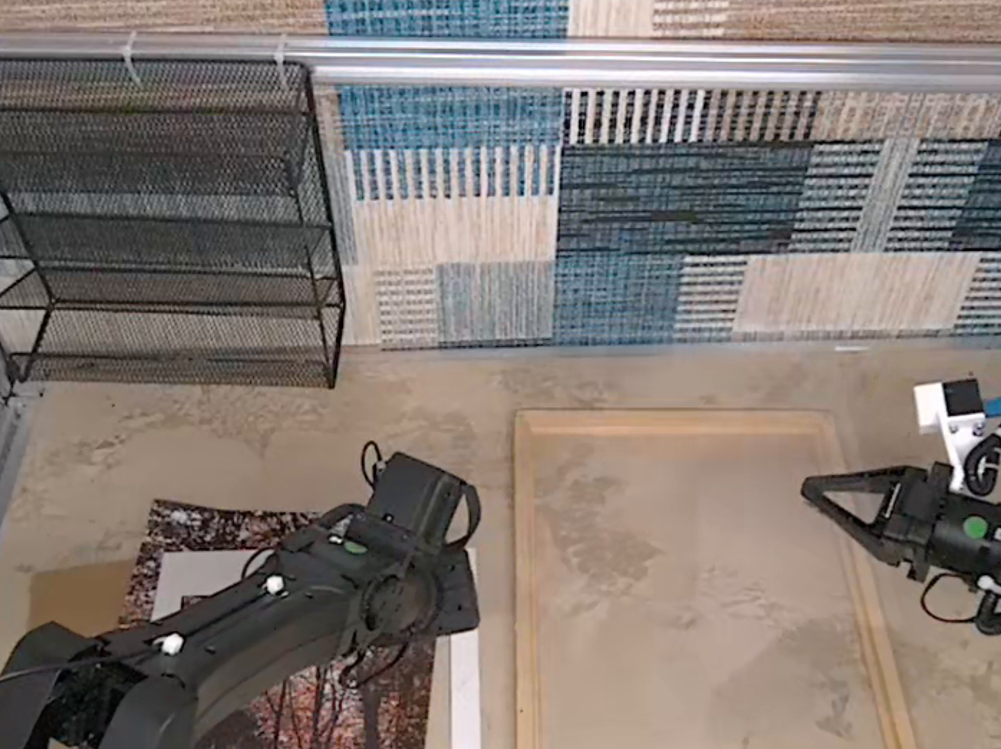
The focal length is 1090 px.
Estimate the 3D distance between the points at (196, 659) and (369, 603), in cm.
16.7
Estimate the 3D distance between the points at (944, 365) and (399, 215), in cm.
65.8
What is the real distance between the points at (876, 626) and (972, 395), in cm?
27.1
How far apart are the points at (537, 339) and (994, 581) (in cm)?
65.0
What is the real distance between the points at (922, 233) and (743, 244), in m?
0.190
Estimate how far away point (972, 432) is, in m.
0.815
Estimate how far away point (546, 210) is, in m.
1.141
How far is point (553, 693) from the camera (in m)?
0.969
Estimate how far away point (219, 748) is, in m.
0.939
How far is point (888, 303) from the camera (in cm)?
124.0
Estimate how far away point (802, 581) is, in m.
1.039
